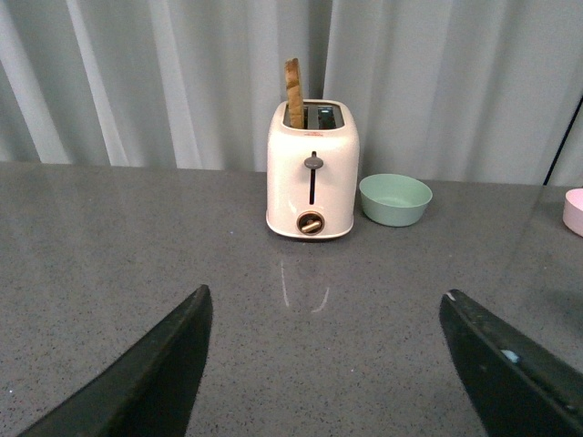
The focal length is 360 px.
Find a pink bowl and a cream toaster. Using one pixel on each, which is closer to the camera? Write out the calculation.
Pink bowl: at (574, 198), depth ~ 61.3 cm
Cream toaster: at (312, 161), depth ~ 45.7 cm
Depths: 45.7 < 61.3
Answer: cream toaster
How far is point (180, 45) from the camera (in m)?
0.631
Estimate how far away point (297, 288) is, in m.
0.471
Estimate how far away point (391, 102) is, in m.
0.693
